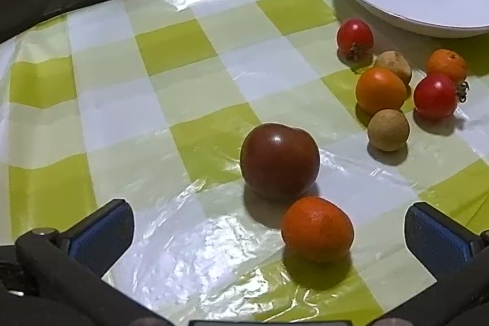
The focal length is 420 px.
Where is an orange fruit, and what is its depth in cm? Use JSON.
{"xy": [317, 231], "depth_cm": 18.3}
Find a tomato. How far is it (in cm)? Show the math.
Position in the image: (354, 36)
Opposite edges: (345, 21), (363, 56)
Apparent size = sqrt((363 - 345)^2 + (56 - 21)^2) = 39 px
Real size ≈ 3.0 cm
Distance = focal length * real size / apparent size = 420 * 3.0 / 39 = 32.3 cm
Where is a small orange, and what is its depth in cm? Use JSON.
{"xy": [448, 64], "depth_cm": 27.4}
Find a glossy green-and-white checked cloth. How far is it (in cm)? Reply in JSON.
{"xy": [136, 99], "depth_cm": 28.5}
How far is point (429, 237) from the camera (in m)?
0.116
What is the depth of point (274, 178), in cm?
20.7
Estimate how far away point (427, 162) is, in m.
0.243
